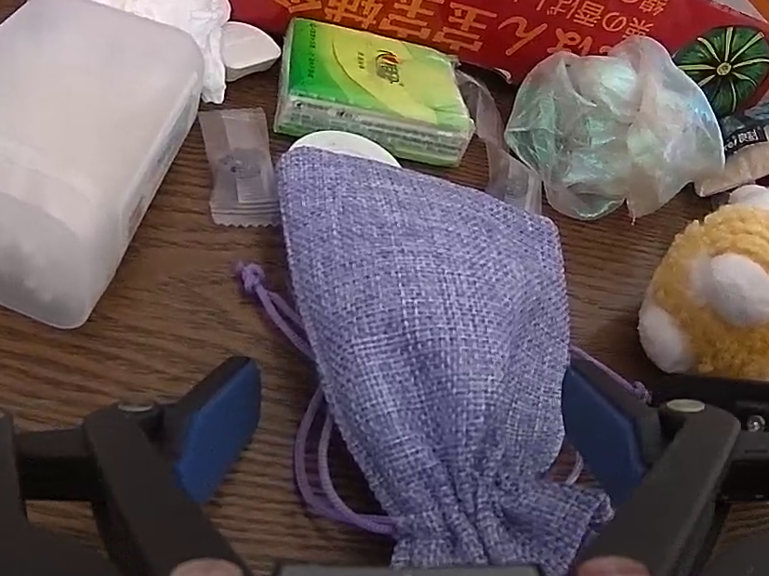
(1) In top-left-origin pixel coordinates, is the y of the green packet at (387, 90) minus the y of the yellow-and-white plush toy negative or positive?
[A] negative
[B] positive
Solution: A
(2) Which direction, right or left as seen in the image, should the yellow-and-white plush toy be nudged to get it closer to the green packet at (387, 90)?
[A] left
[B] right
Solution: A
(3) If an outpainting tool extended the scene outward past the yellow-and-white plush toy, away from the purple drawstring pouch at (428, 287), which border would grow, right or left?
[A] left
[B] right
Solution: B
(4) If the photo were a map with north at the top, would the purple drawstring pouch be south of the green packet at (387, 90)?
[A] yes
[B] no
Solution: A
